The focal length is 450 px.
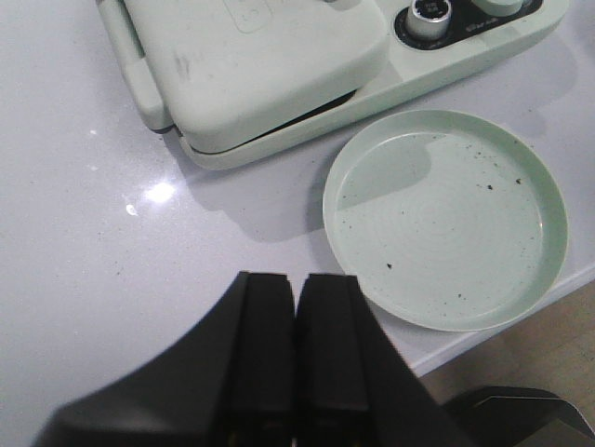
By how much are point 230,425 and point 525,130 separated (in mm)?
404

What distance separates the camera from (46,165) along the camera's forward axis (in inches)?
15.75

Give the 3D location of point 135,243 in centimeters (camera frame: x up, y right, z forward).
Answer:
(-3.3, -13.1, 36.9)

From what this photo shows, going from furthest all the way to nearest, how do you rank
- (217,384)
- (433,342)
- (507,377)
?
1. (507,377)
2. (433,342)
3. (217,384)

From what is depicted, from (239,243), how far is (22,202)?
187mm

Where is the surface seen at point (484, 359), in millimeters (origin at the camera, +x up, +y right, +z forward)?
(-380, 452, 1113)

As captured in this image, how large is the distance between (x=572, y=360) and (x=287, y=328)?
1.248 metres

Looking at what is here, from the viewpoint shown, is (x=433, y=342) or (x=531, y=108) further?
(x=531, y=108)

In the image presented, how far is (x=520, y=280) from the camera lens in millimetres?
346

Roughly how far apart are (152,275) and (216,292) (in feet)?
0.172

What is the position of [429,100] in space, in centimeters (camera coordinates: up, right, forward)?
(9.4, 11.9, 41.8)

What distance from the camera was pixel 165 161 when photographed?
0.399m

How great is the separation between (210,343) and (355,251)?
0.284 metres

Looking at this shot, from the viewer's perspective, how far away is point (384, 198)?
376mm

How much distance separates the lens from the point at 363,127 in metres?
0.408

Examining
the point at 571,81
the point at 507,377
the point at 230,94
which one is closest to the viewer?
the point at 230,94

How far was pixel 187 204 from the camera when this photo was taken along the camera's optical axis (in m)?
0.382

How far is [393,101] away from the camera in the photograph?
14.85 inches

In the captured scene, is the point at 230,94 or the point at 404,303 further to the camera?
the point at 404,303

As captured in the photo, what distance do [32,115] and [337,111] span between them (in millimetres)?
285

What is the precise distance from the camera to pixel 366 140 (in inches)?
15.22

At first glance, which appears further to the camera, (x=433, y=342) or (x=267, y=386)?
(x=433, y=342)

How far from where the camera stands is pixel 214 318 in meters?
0.091
